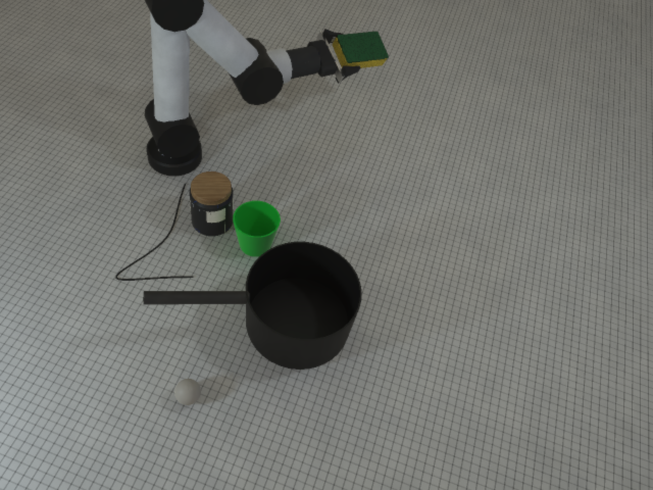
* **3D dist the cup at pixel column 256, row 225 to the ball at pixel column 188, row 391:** 38 centimeters
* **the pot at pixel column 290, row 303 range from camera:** 112 centimeters
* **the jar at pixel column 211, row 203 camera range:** 112 centimeters
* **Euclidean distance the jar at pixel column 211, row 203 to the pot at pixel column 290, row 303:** 24 centimeters
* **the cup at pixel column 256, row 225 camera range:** 120 centimeters
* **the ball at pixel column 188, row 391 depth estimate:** 96 centimeters
